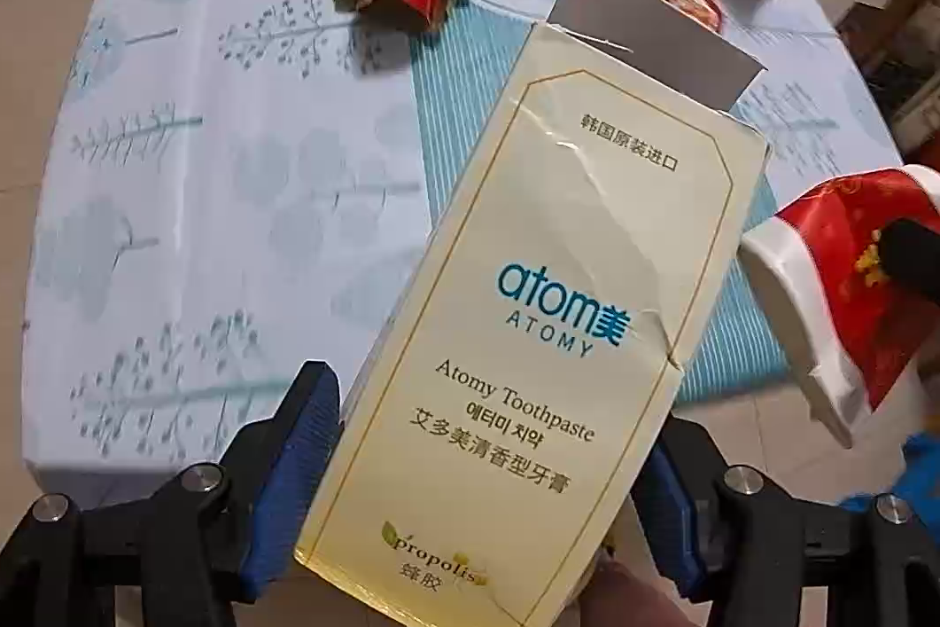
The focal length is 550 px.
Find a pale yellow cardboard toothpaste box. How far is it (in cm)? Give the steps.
Location: (513, 393)
Edges: (424, 258), (678, 385)
Size in pixels = sqrt((678 - 424)**2 + (385 - 258)**2) = 284 px
True size ~ 4.8 cm
Distance from the camera = focal length * true size / size in pixels = 550 * 4.8 / 284 = 9.3 cm
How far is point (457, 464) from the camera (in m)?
0.09
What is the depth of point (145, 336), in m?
0.24
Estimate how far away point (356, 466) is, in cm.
8.8
